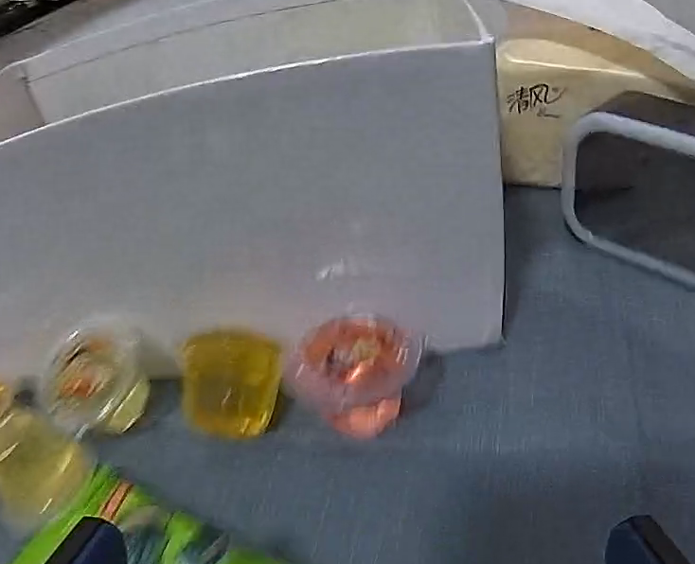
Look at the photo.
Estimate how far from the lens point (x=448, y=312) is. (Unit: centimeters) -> 21.3 centimetres
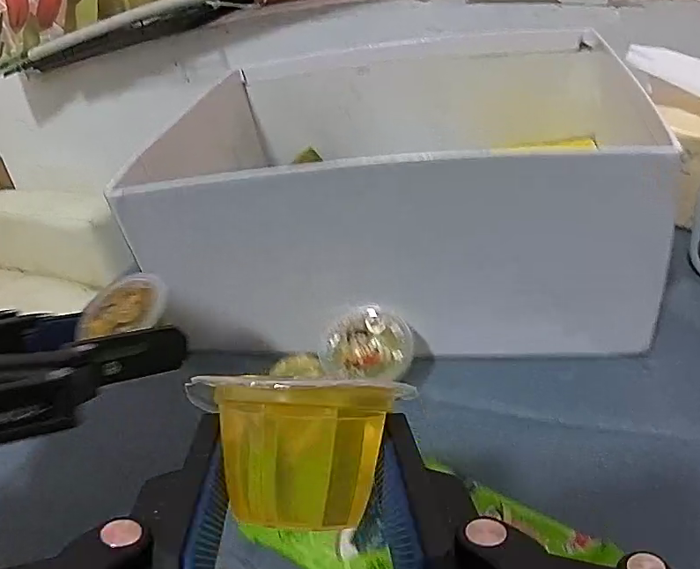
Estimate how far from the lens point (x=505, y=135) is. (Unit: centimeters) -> 40.3 centimetres
